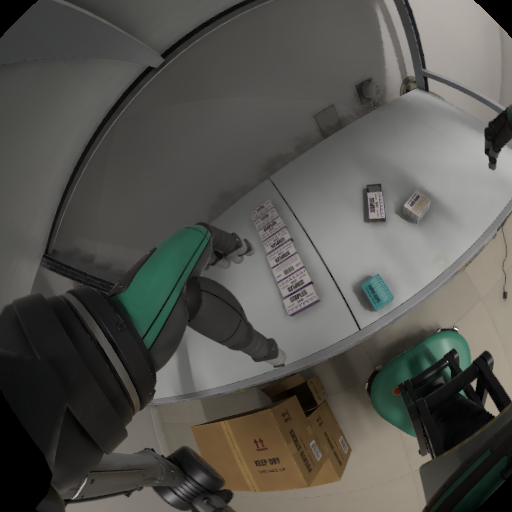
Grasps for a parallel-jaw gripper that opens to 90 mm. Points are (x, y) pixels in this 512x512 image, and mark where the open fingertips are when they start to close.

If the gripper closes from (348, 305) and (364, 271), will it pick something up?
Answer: No

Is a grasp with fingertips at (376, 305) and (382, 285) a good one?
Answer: No

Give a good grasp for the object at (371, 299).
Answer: [[364, 303], [390, 284]]

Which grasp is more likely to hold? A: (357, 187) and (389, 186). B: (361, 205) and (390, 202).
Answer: B

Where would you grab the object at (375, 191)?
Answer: [[363, 203], [388, 202]]

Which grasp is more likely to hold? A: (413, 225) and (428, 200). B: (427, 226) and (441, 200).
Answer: A

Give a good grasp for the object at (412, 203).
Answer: [[405, 201], [427, 217]]

